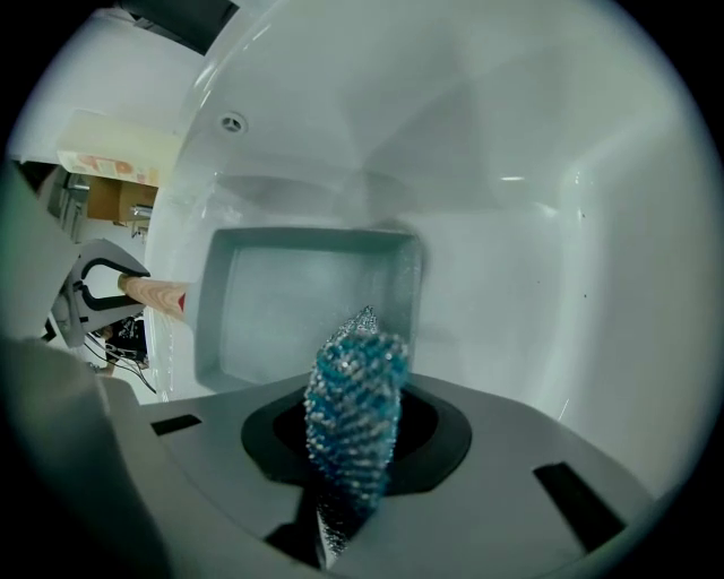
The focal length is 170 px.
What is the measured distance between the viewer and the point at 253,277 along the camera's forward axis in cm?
16.7

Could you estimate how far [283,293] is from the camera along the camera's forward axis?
16.5 cm

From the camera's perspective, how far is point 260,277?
6.57 inches

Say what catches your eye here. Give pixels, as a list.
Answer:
- blue-and-silver mesh scrubber (352, 412)

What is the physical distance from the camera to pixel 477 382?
0.442ft

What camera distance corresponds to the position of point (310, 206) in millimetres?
173

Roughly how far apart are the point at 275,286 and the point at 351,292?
3.15 inches

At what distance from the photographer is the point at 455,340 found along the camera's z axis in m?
0.143

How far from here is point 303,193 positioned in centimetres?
17.0

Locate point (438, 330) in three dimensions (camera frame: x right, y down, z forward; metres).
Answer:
(0.070, 0.040, 0.146)

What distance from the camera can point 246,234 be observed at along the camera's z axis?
0.496 feet

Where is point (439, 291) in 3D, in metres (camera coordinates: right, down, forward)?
(0.072, 0.004, 0.150)

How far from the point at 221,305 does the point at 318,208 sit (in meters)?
0.152

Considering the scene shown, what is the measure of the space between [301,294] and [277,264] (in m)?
0.043

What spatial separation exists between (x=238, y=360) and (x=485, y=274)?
274mm
